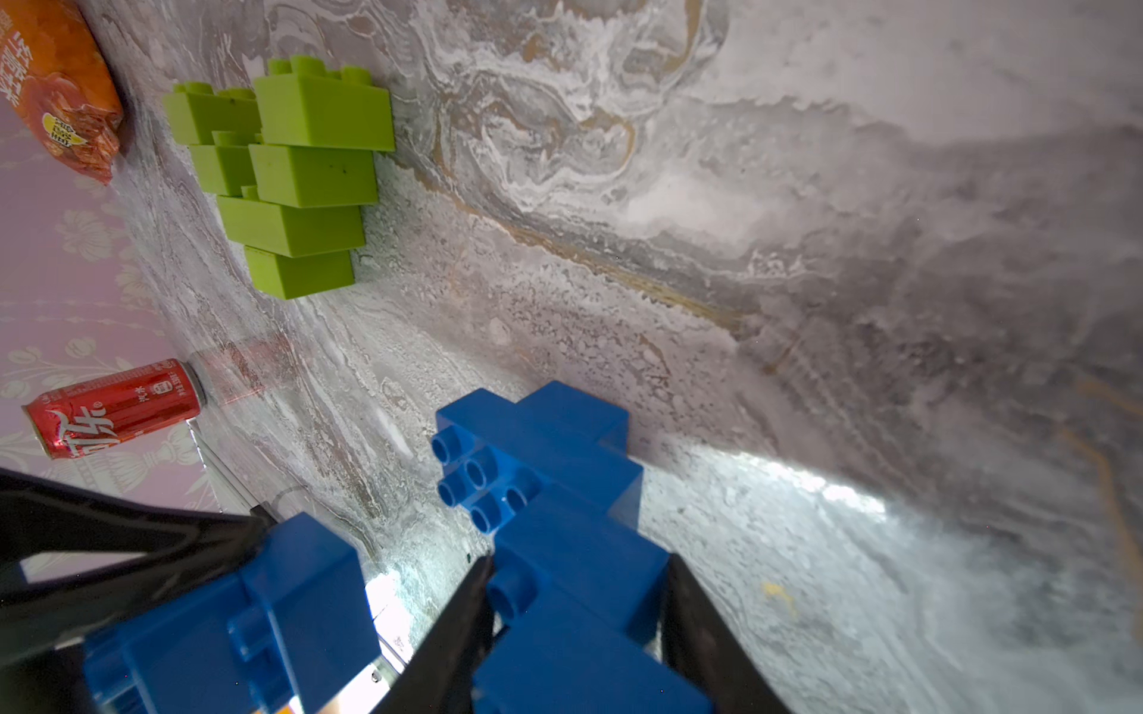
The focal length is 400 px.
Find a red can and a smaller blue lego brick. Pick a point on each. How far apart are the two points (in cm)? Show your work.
Red can: at (113, 403), depth: about 39.6 cm
Smaller blue lego brick: at (561, 546), depth: about 8.4 cm
Offset across the image: about 45.2 cm
Depth offset = 39.6 - 8.4 = 31.2 cm
Total distance = sqrt(offset across the image^2 + depth offset^2) = sqrt(45.2^2 + 31.2^2) = 54.9 cm
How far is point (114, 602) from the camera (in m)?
0.085
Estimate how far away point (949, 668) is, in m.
0.099
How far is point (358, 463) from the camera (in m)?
0.269
